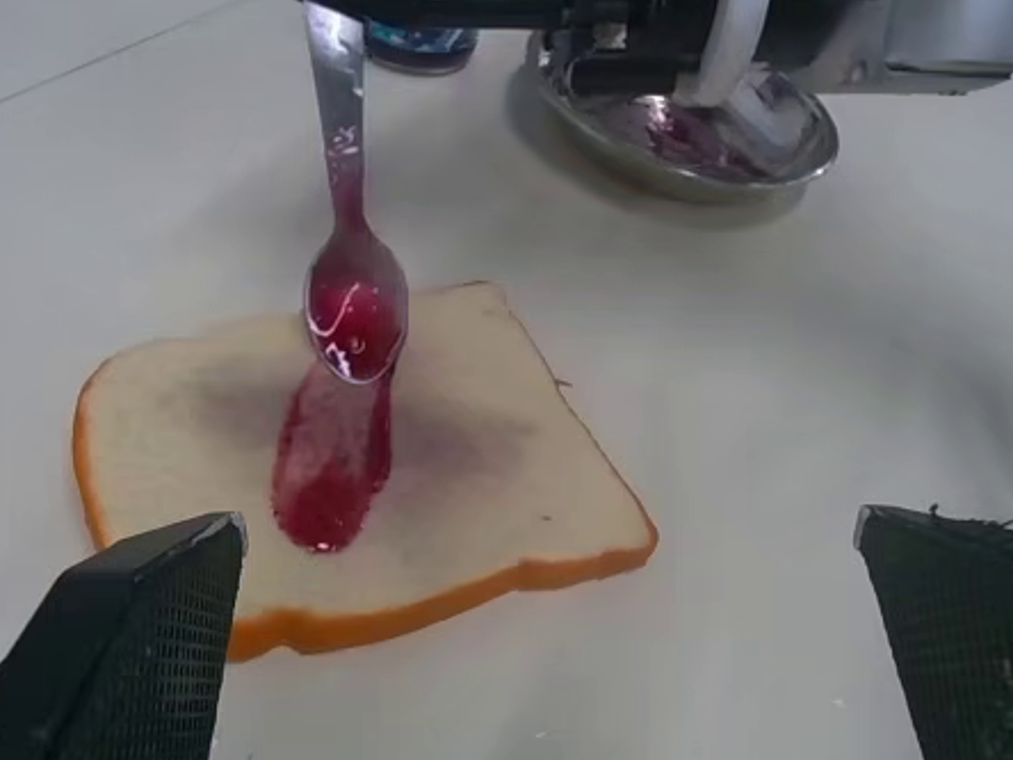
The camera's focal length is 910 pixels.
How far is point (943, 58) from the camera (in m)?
0.224
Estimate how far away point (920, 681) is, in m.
0.090
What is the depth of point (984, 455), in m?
0.310
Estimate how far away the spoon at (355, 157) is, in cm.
22.4
